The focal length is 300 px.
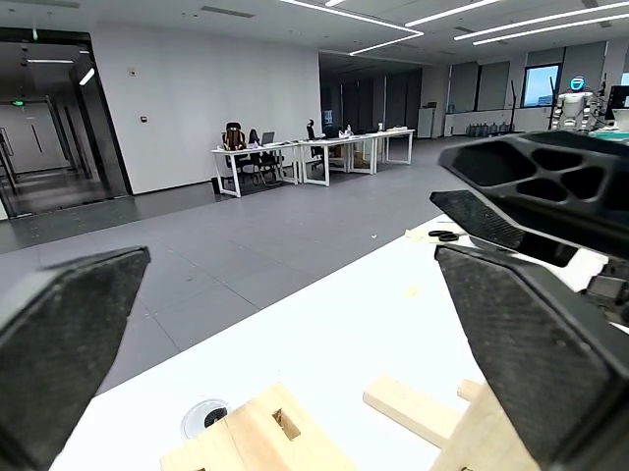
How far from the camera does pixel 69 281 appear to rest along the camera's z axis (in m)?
0.06

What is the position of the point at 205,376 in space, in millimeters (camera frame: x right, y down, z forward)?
(-138, 166, 386)

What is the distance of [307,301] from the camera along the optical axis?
21.21 inches

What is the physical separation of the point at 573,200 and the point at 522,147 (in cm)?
2.3

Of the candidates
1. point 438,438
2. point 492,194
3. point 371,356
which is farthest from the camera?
point 371,356

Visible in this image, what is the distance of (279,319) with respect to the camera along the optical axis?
493 millimetres

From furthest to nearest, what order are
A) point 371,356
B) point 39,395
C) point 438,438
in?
1. point 371,356
2. point 438,438
3. point 39,395

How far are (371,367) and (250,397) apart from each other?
0.15 meters

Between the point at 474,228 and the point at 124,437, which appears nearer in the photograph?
the point at 474,228

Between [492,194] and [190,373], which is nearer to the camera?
[492,194]

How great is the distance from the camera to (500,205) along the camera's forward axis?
10.1cm

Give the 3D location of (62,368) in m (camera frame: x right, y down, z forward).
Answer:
(-0.050, 0.024, 0.059)

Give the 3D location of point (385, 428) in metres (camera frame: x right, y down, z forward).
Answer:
(0.076, 0.187, 0.309)

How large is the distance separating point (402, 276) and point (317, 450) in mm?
404

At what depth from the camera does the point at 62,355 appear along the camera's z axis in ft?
0.19

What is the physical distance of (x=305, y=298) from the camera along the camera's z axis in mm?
546

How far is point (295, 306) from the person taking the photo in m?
0.53

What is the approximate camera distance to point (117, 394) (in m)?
0.36

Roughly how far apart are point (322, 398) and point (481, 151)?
323 millimetres

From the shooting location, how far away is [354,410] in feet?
1.08

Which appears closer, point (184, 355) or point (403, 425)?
point (403, 425)

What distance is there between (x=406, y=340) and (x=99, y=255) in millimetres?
428

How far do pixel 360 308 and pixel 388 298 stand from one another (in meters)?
0.06
